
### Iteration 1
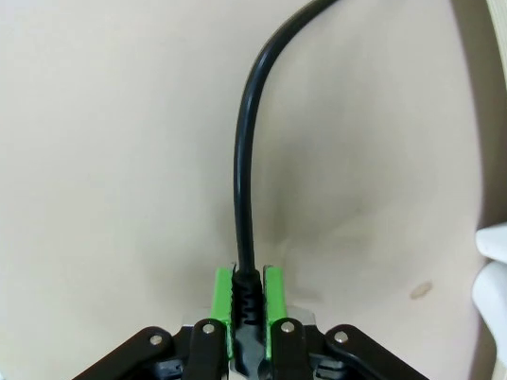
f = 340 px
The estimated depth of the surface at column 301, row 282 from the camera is 0.191 metres.
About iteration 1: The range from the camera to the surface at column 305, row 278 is 0.190 metres.
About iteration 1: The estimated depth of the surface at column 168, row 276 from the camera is 0.191 metres.

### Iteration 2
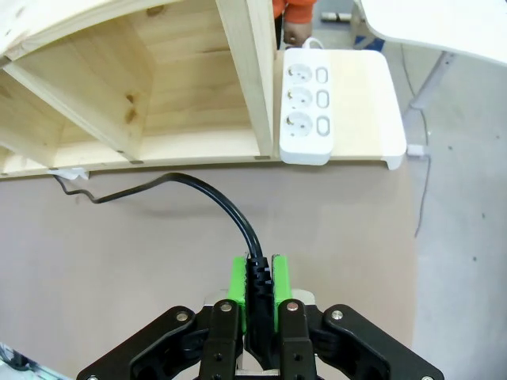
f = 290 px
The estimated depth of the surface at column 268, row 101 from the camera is 0.284 metres.
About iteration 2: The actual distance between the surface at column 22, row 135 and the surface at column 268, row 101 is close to 0.388 metres.
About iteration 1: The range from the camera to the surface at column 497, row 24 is 0.115 metres.
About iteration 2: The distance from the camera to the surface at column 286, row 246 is 0.414 metres.
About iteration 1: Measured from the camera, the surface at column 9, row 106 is 0.169 metres away.
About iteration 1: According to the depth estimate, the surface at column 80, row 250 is 0.189 metres from the camera.
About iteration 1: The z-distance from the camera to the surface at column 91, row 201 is 0.181 metres.
